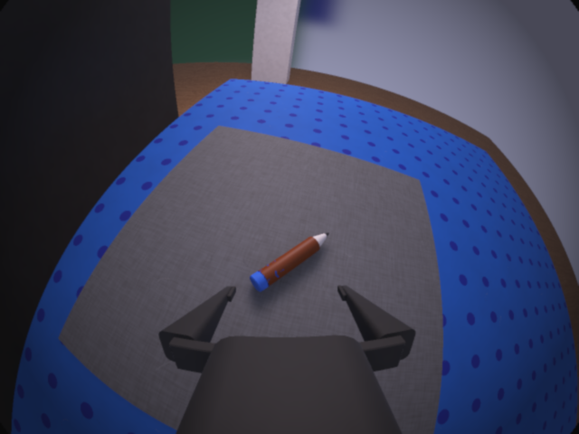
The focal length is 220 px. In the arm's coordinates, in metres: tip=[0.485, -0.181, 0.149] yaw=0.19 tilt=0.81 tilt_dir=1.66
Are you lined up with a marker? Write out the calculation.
Marker: at (287, 262)
Going straight down, the gripper lands at: (280, 309)
Error right in the picture: about 0.004 m
Error up in the picture: about 0.039 m
Picture right, in the arm's axes = (cos(yaw), sin(yaw)) = (cos(0.19), sin(0.19)) = (0.982, 0.189)
Picture up, in the arm's axes = (-sin(yaw), cos(yaw)) = (-0.189, 0.982)
Move = error right * picture right + error up * picture up = 0.004 * (0.982, 0.189) + 0.039 * (-0.189, 0.982) = (-0.003, 0.039) m
Target = tip + move = (0.485, -0.181) + (-0.003, 0.039) = (0.482, -0.142) m
Distance to move = sqrt((-0.003)^2 + 0.039^2) = 0.039 m
Lined up (within 0.02 m)? 0.039 >= 0.02, so no
